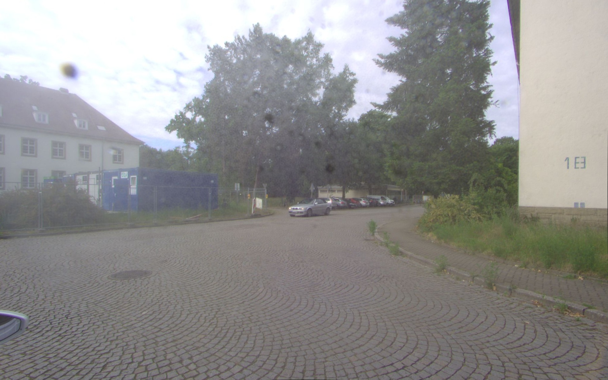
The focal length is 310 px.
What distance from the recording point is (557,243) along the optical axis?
6356mm

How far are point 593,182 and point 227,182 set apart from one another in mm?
41255

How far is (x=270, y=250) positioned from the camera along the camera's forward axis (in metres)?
8.95

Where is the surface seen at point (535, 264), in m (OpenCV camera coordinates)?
(4.89, 1.40, 6.59)

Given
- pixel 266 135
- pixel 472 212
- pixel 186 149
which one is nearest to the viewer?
pixel 472 212

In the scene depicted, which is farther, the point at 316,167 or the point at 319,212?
the point at 316,167

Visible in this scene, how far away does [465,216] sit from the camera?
11860mm

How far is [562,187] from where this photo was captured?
514 inches

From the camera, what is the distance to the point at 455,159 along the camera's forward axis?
1707cm

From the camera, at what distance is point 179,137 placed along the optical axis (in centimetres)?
7691

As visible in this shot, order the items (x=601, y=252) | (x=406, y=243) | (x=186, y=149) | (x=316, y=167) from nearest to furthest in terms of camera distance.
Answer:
(x=601, y=252) < (x=406, y=243) < (x=316, y=167) < (x=186, y=149)

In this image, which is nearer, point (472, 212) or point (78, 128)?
point (472, 212)

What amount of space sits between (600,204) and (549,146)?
2.85 meters

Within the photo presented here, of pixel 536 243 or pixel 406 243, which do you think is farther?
pixel 406 243

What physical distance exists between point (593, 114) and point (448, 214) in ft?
23.7

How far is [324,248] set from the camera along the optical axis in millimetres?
9477

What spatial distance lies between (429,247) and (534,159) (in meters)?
7.86

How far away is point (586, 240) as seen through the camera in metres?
6.88

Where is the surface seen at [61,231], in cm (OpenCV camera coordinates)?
(-1030, 147, 1317)

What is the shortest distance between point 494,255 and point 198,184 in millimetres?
19318

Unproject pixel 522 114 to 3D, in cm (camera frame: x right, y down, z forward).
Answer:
(973, -347, 1385)

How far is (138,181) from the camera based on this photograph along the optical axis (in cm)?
1897

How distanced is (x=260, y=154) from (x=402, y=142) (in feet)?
83.7
